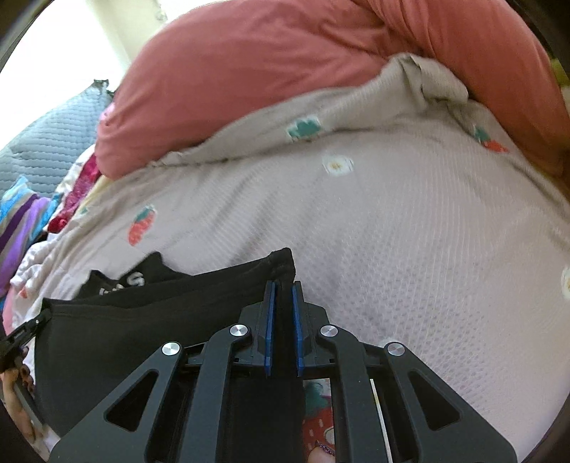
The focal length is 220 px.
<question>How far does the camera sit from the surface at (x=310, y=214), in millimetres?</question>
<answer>Depth: 184 millimetres.</answer>
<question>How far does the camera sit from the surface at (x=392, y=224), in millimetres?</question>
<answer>Depth: 151 millimetres.</answer>
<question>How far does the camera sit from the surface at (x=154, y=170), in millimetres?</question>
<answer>Depth: 352 millimetres.</answer>
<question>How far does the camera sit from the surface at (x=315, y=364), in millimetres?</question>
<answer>Depth: 63 millimetres.</answer>
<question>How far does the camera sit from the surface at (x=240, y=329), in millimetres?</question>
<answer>Depth: 76 millimetres.</answer>
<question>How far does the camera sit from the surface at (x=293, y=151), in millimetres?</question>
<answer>Depth: 248 millimetres.</answer>
